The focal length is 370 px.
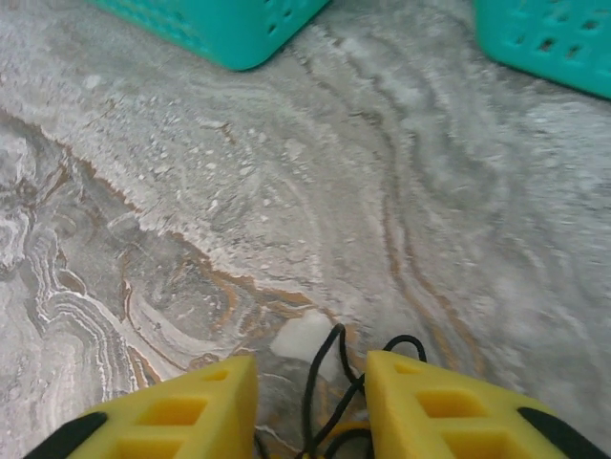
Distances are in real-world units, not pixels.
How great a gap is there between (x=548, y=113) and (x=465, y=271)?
0.236ft

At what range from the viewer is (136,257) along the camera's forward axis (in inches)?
5.48

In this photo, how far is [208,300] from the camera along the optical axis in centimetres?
12.6

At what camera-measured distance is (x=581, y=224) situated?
11.6 cm

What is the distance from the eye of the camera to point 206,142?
160mm

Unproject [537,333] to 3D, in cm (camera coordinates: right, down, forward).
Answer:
(6.5, 2.9, 10.4)

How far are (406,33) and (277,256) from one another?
0.395 ft

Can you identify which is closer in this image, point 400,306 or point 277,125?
point 400,306

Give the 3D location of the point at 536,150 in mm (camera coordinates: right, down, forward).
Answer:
(81, -28, 130)

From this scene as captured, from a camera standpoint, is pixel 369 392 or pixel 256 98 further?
pixel 256 98

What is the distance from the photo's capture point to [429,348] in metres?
0.107

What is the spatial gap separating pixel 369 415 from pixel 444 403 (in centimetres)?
3.3

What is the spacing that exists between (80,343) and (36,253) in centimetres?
4.8

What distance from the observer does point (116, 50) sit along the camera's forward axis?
204 mm

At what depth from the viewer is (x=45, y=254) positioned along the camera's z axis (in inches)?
5.80

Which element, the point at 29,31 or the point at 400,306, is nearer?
the point at 400,306

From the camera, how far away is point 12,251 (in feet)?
0.496
